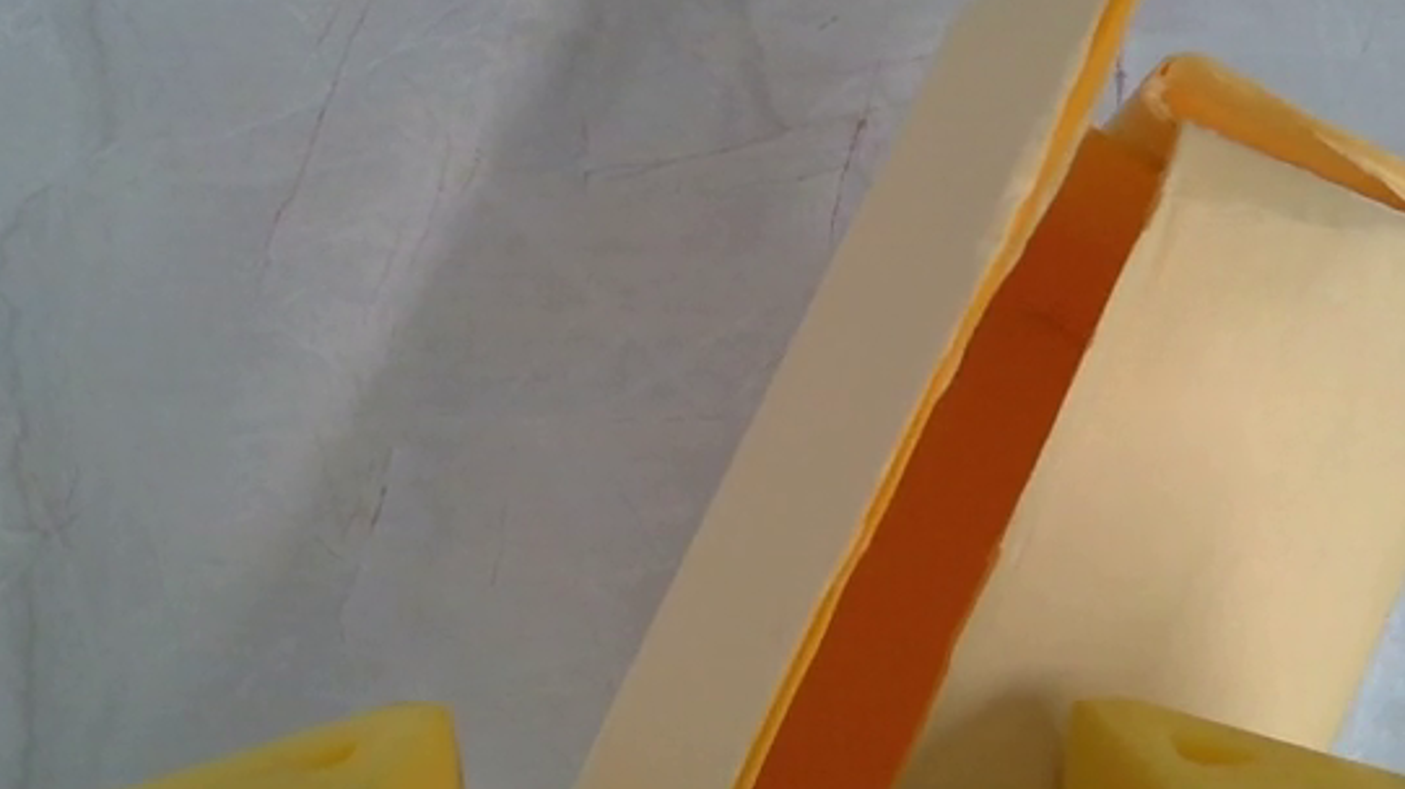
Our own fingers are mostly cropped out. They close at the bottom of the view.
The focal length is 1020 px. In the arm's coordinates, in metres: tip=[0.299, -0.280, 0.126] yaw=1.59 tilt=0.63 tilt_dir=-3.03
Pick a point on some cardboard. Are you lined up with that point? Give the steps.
Cardboard: at (1125, 393)
Where the gripper would land if it went straight down: (792, 646)
Gap right in the image ≈ 0.035 m
Gap up in the image ≈ 0.033 m
Image right, in the arm's axes = (cos(yaw), sin(yaw)) = (cos(1.59), sin(1.59)) = (-0.019, 1.000)
Image up, in the arm's axes = (-sin(yaw), cos(yaw)) = (-1.000, -0.019)
Move = gap right × image right + gap up × image up = 0.035 × (-0.019, 1.000) + 0.033 × (-1.000, -0.019) = (-0.034, 0.034) m
Goal = tip + move = (0.299, -0.280) + (-0.034, 0.034) = (0.265, -0.246) m
Distance to move = √((-0.034)² + 0.034²) = 0.048 m
Lined up (within 0.02 m)? 0.048 ≥ 0.02, so no
